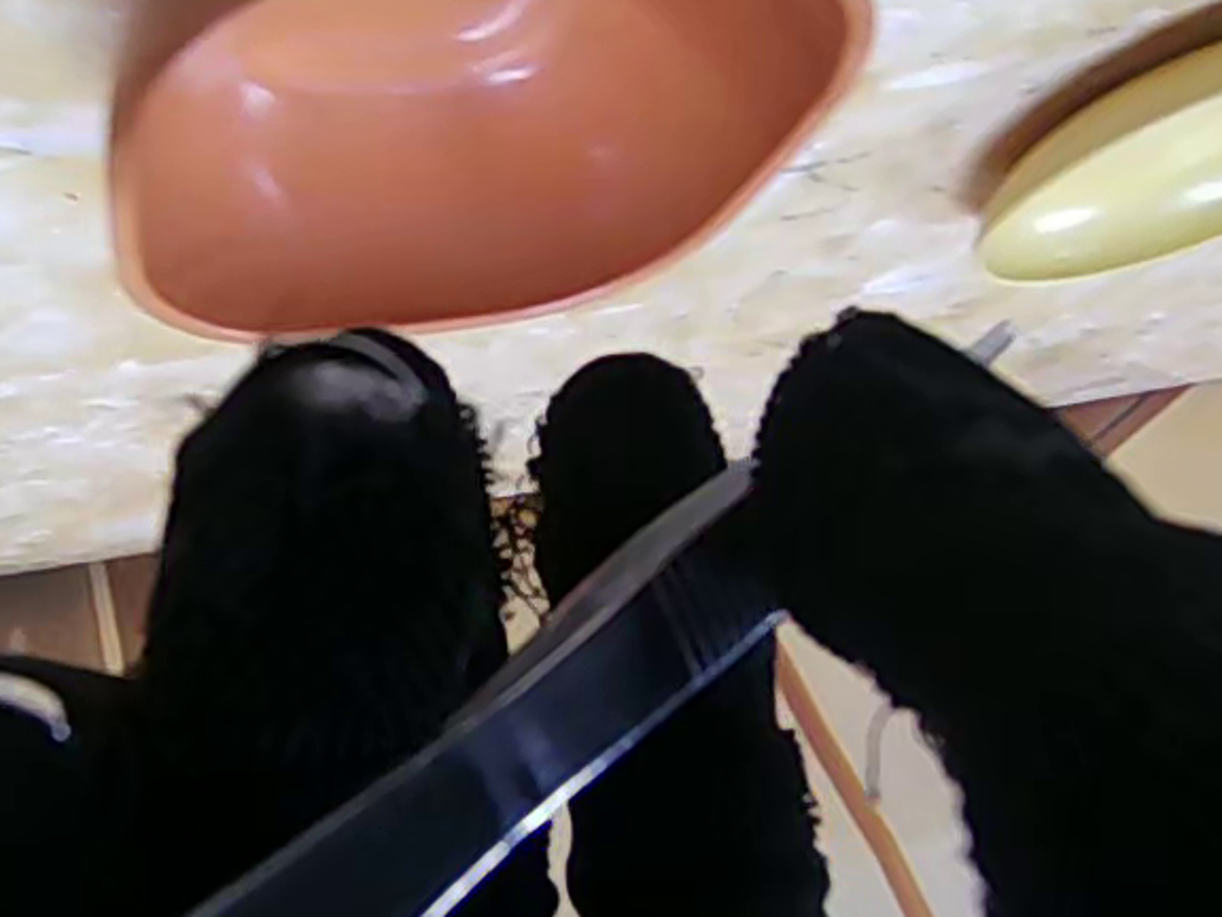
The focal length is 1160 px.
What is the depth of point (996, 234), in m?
0.276
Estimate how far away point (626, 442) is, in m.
0.108
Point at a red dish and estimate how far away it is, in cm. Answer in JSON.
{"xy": [476, 81], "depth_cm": 18.1}
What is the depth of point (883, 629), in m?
0.077
